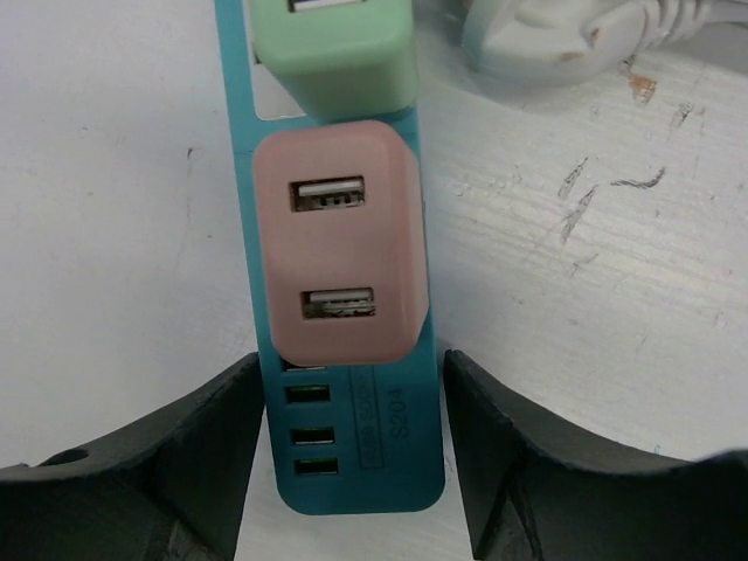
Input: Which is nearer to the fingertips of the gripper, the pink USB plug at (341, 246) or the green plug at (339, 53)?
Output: pink USB plug
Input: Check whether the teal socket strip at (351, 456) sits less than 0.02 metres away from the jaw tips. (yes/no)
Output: No.
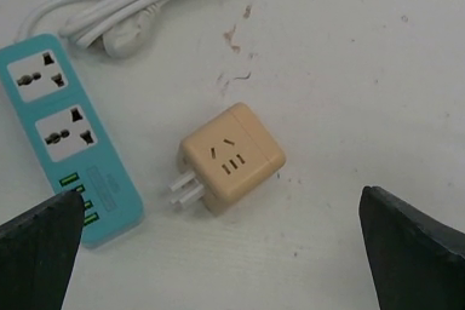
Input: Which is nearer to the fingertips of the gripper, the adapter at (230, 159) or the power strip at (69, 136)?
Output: adapter
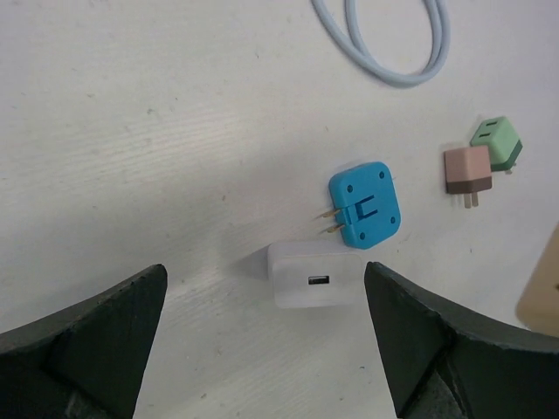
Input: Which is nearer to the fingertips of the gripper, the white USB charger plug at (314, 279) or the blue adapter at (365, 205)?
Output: white USB charger plug
